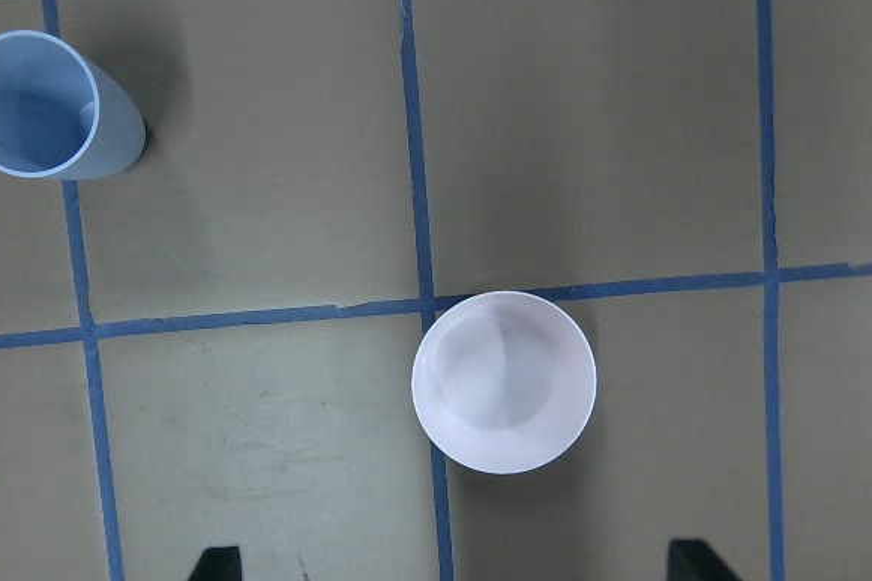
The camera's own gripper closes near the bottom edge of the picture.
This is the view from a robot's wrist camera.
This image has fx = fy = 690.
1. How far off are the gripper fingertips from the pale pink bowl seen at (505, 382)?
331 mm
